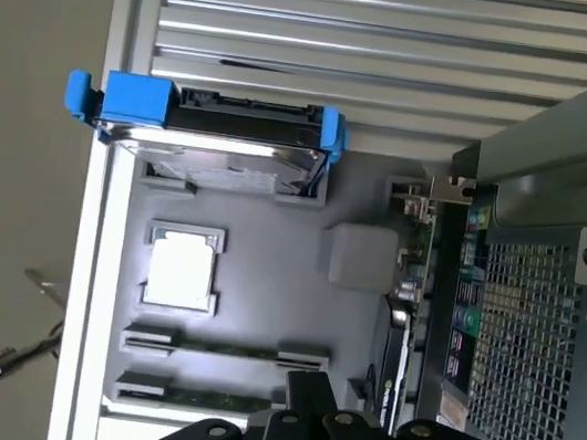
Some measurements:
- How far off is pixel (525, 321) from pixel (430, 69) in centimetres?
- 20.4 cm
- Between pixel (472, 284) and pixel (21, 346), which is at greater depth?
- pixel (21, 346)
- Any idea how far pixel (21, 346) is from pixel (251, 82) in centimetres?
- 114.3 cm
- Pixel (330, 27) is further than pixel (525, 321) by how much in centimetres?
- 11.2 cm
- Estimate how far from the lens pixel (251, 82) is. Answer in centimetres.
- 33.8 cm
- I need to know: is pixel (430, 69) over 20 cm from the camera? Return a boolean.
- true
